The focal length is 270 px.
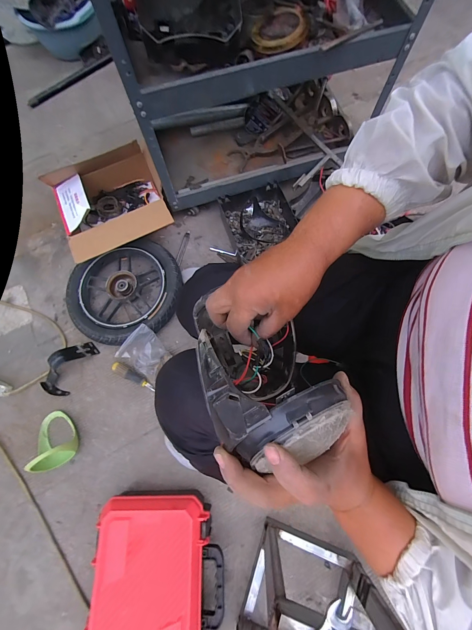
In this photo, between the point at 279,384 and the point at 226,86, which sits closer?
the point at 279,384

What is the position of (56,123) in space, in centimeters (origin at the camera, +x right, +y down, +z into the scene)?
(-72.5, -77.5, 108.9)

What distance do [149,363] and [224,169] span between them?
71.6 centimetres

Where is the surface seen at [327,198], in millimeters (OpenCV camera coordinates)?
(91, -116, 268)

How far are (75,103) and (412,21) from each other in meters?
1.23

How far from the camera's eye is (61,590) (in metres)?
0.69

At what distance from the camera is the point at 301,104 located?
986 millimetres

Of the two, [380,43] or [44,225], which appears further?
[44,225]

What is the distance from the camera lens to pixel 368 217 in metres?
0.25

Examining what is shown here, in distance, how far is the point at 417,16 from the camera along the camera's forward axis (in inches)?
22.90

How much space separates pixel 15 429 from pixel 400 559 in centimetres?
99.4

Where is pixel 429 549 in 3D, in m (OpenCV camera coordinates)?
(0.165, 0.200, 0.230)

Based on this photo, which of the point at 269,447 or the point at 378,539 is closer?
the point at 269,447

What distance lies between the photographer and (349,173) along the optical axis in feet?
0.84

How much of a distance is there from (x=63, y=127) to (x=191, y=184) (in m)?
0.65

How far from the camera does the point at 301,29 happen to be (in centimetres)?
58.3

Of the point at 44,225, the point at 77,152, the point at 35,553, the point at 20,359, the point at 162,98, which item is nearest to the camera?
the point at 162,98

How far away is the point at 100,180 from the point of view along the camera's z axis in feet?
3.00

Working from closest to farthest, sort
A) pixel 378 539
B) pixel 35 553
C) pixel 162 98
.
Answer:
pixel 378 539
pixel 162 98
pixel 35 553

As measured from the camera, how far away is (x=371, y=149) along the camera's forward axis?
0.24 meters

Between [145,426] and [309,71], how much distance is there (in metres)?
1.00

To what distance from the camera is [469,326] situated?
0.18 meters

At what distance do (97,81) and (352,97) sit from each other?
1111 millimetres
